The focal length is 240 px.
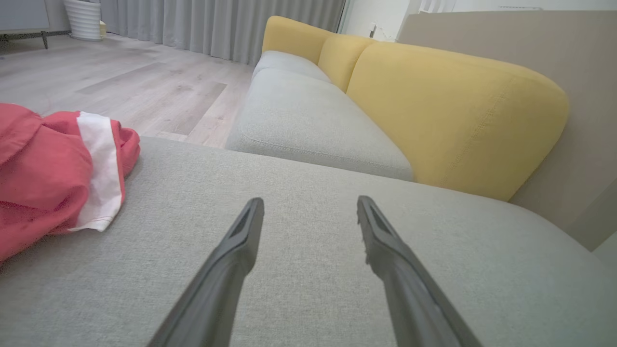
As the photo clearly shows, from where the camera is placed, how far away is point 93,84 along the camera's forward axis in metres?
1.430

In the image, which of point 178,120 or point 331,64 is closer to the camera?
point 178,120

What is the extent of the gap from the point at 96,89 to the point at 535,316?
6.818ft

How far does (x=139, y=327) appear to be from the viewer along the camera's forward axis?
0.173m

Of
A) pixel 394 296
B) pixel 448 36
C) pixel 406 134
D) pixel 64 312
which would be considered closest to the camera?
pixel 394 296

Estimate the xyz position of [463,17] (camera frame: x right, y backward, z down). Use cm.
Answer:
(73.8, -108.3, -79.6)

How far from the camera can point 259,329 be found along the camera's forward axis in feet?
0.632

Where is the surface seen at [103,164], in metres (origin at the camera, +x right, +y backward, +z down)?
(-0.234, -0.260, -0.022)

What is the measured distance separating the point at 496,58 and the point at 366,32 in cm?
163.3

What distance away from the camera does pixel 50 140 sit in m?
0.202

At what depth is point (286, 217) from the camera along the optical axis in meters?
0.308

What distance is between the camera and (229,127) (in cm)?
142.1

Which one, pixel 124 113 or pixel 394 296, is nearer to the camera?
pixel 394 296

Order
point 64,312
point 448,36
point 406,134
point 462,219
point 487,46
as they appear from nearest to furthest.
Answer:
1. point 64,312
2. point 462,219
3. point 406,134
4. point 487,46
5. point 448,36

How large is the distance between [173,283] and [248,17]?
12.373 ft

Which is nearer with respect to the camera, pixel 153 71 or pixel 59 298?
pixel 59 298

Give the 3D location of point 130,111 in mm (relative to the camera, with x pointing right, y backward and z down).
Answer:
(-985, -1269, -400)

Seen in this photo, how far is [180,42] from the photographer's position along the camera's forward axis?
3.133 metres

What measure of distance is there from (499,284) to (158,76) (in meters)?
2.411

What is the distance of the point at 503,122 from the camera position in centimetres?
58.7

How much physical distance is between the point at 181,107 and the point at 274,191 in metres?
1.465

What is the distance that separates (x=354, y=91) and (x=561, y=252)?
1.246 m

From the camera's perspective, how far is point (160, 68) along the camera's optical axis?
213.1 cm
